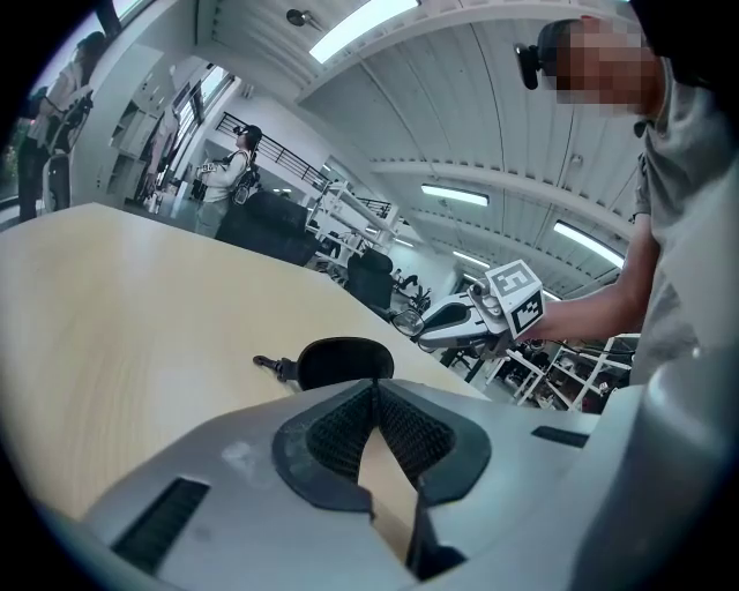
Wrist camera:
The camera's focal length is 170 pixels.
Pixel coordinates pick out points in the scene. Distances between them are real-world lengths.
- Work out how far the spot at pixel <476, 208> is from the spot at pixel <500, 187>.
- 1.16 meters.
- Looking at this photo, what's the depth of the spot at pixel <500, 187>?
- 1.84 meters.
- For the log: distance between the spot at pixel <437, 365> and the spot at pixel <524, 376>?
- 4.79 meters.
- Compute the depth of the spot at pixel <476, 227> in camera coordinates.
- 3.57 meters.
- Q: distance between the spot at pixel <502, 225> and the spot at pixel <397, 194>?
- 2.54 meters.
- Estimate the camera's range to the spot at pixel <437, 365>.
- 0.47 meters.
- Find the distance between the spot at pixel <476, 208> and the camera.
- 2.93 meters.
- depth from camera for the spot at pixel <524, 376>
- 3.20 meters.
